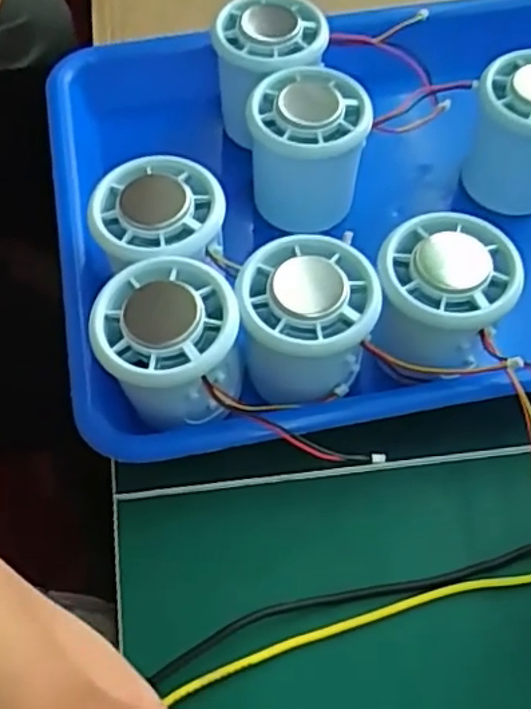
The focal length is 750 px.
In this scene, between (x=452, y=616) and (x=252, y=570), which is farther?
(x=252, y=570)

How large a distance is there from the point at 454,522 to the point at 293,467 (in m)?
0.075

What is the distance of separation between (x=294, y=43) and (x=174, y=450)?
20.5 cm

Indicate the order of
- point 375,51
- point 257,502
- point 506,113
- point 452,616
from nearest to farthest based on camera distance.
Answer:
point 452,616 → point 257,502 → point 506,113 → point 375,51

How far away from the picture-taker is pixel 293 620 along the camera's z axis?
281 mm

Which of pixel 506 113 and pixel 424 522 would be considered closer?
pixel 424 522

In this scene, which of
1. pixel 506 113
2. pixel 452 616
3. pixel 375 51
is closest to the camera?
pixel 452 616

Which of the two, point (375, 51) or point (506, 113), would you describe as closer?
point (506, 113)

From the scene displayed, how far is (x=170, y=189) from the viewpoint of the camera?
32.2cm

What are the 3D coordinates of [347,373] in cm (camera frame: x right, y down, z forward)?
(3.4, 0.9, 31.3)

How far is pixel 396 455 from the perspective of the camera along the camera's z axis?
320mm

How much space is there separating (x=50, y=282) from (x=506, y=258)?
21.27 inches

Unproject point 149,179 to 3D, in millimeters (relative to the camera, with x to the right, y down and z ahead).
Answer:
(-49, -73, 325)

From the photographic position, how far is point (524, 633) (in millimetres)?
286

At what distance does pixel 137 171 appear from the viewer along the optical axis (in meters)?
0.328

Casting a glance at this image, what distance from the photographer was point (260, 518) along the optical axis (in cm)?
31.8

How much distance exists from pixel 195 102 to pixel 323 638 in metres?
0.301

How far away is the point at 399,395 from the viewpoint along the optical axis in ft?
0.999

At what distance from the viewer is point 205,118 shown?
1.449ft

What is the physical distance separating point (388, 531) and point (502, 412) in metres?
0.070

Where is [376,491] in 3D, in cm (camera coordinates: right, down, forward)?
(4.8, 6.0, 31.9)

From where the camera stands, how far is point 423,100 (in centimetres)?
39.6

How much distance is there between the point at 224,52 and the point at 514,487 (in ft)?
0.803
